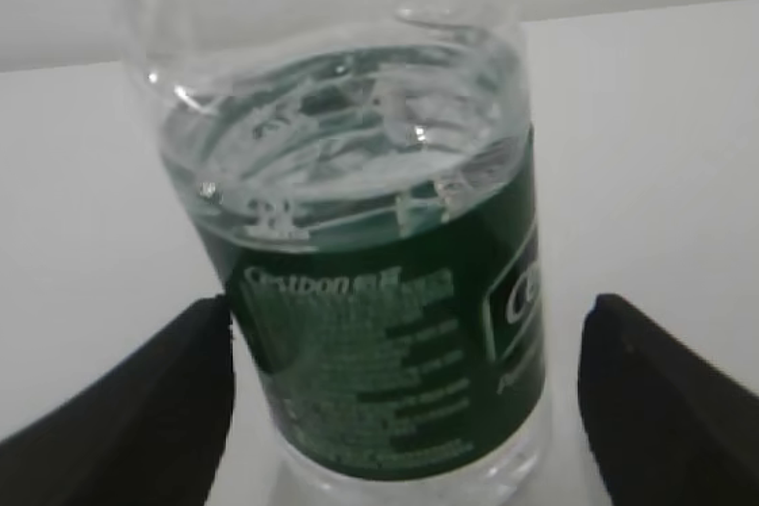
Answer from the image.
<question>hmm, the bottle... left of my hand or right?</question>
<answer>left</answer>
<question>My fingers vs the dark green label: how far apart, left to right, in cm? Count left as positive.</question>
<answer>0.1</answer>
